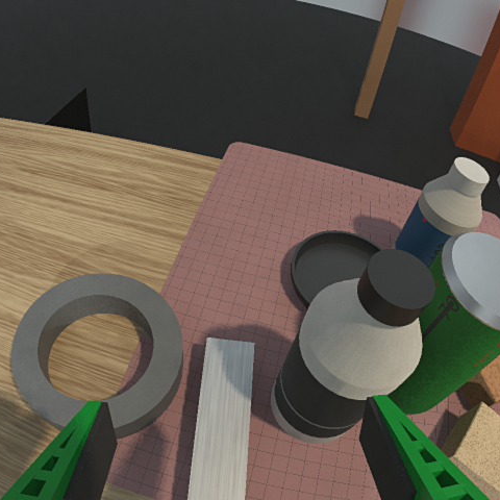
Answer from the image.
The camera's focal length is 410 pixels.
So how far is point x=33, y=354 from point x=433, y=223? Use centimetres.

29 centimeters

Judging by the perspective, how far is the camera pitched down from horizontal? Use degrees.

49 degrees

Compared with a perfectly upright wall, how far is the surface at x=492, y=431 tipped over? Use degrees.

90 degrees

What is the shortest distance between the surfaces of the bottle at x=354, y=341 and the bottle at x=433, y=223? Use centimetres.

11 centimeters

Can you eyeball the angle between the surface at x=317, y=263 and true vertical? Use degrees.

90 degrees

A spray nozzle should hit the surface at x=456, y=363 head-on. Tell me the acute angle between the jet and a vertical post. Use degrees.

90 degrees

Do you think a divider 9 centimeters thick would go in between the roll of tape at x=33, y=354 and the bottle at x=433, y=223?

yes

